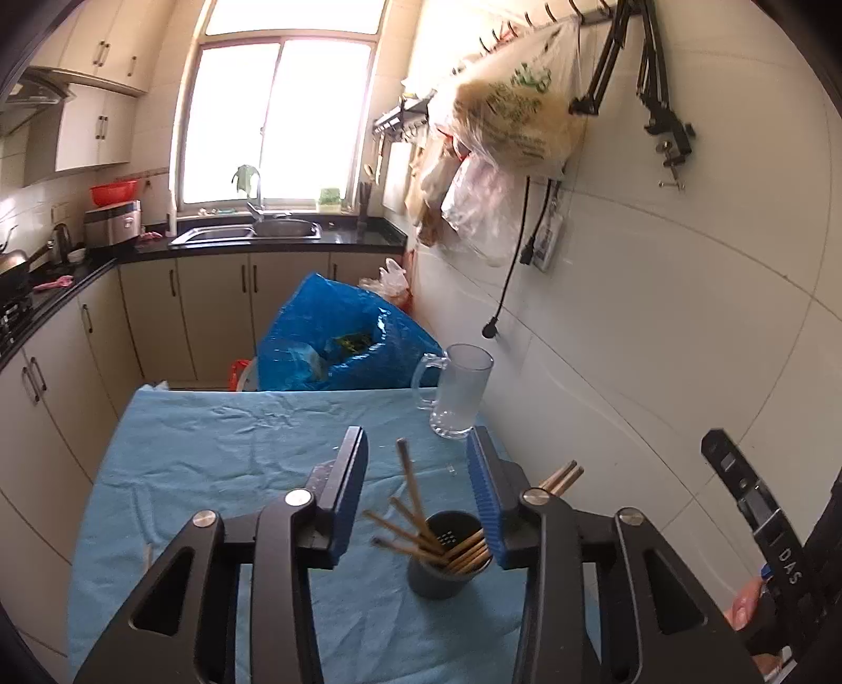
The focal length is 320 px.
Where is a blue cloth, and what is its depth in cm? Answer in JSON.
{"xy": [182, 454], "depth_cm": 39.3}
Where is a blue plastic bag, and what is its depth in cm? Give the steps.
Position in the image: (299, 354)
Opposite edges: (268, 332), (424, 330)
Size in pixels = sqrt((424 - 268)^2 + (332 - 330)^2) = 156 px
Actual size ≈ 40.0 cm
Distance = focal length * actual size / size in pixels = 320 * 40.0 / 156 = 82.1 cm
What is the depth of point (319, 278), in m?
0.78
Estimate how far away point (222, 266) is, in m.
1.21
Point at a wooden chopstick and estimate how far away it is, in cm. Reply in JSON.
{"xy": [416, 540], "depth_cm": 26.3}
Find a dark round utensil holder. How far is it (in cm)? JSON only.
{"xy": [451, 525], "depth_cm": 31.5}
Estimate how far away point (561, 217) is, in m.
0.52
